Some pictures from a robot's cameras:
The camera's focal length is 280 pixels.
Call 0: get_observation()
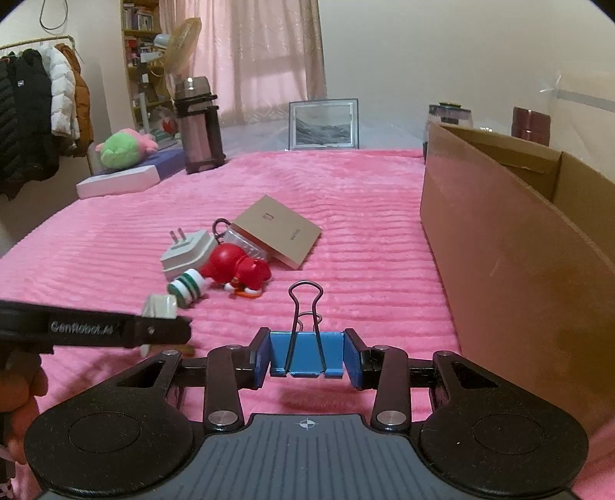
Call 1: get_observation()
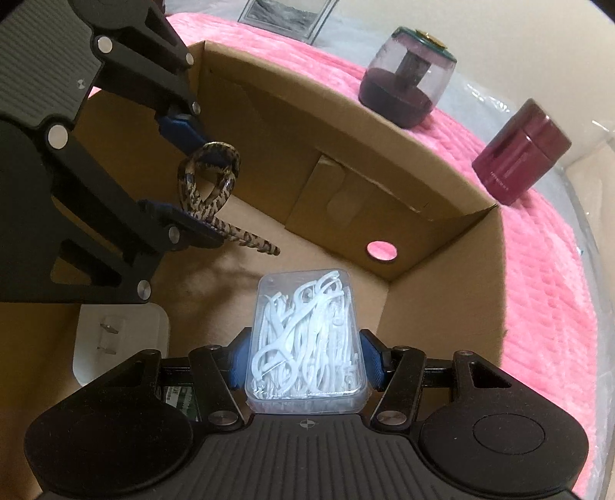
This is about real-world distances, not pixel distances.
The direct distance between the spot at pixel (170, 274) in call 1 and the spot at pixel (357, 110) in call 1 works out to 16.5 cm.
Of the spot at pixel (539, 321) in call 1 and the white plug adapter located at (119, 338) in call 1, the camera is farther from the spot at pixel (539, 321) in call 1.
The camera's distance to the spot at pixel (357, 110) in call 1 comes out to 13.7 cm.
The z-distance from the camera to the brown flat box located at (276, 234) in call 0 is 32.2 cm.
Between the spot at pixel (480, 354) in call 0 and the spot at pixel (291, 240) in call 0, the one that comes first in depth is the spot at pixel (480, 354) in call 0.
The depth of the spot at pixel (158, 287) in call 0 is 30.7 cm.
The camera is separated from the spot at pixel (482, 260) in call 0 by 15.8 cm.
